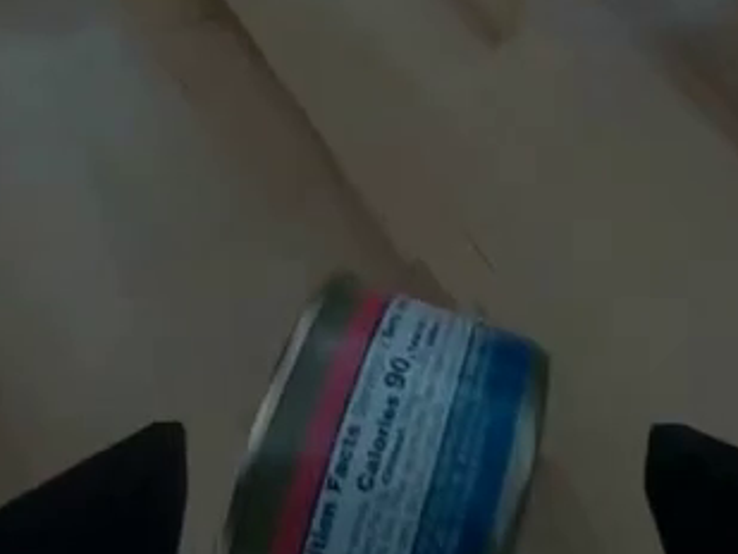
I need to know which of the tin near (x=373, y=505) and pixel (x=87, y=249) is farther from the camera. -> Pixel (x=87, y=249).
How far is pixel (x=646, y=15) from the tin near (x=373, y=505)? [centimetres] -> 23.6 centimetres.
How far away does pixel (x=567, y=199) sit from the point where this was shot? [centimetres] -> 24.5 centimetres.
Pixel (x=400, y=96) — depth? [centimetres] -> 27.3 centimetres.
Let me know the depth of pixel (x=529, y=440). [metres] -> 0.127 metres.
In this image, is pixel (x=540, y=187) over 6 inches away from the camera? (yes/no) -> Yes.
